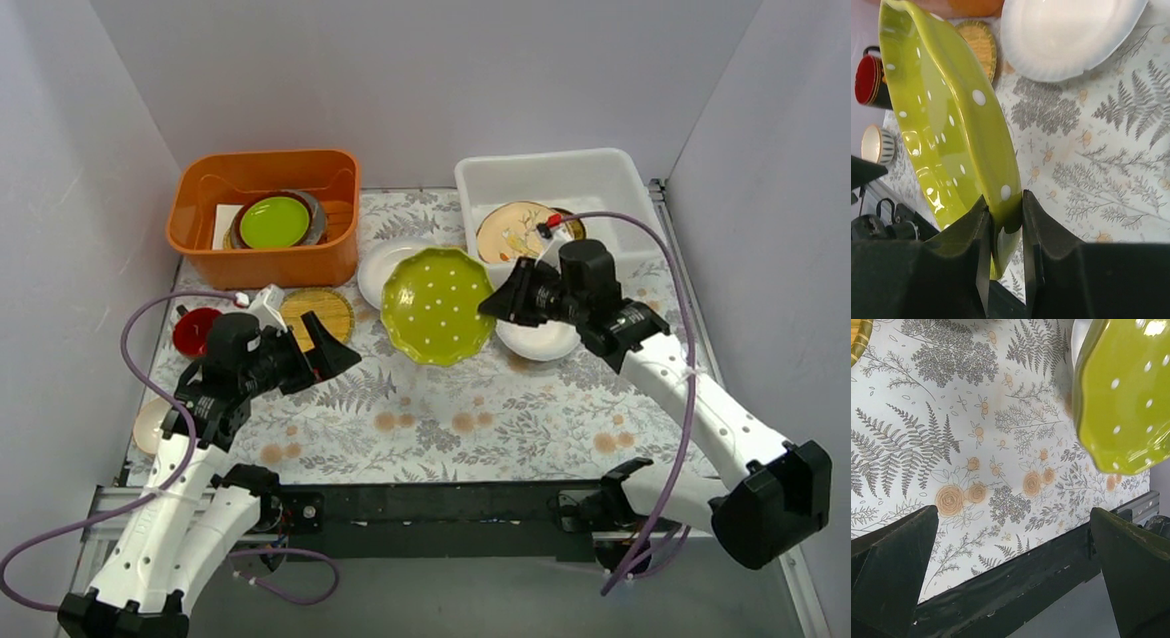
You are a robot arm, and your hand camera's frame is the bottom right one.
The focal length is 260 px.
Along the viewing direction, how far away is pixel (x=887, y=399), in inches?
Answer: 10.7 in
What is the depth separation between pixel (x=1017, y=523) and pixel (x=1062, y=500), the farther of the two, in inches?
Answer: 2.9 in
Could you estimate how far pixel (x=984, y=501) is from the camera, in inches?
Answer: 14.3 in
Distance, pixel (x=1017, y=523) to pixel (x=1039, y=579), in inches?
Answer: 4.8 in
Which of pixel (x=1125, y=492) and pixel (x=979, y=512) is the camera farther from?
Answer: pixel (x=1125, y=492)
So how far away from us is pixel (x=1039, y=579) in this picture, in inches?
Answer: 17.7 in
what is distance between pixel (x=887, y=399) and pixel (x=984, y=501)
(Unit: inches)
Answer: 6.8 in
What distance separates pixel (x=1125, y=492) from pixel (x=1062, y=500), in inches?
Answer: 10.1 in
